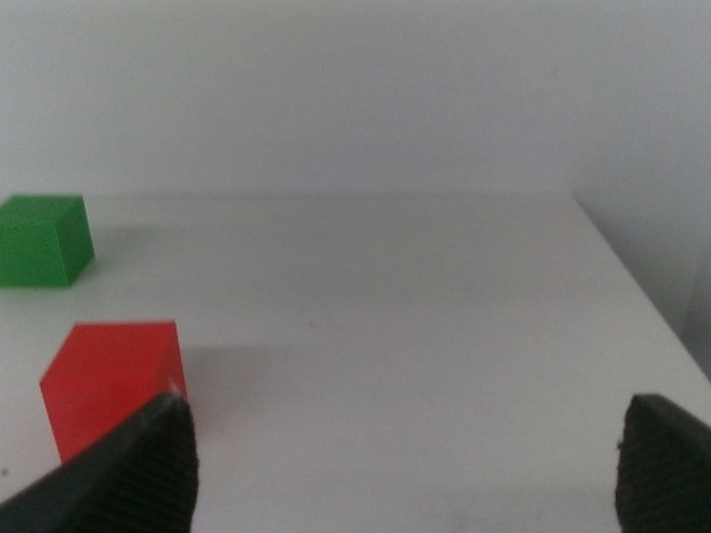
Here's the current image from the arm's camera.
fingertip distance (the red cube at <117, 361>) (cm): 25.3
tool tip to the green cube at <35, 230> along axis (cm): 35.3
lateral correction for the green cube at <35, 230>: left
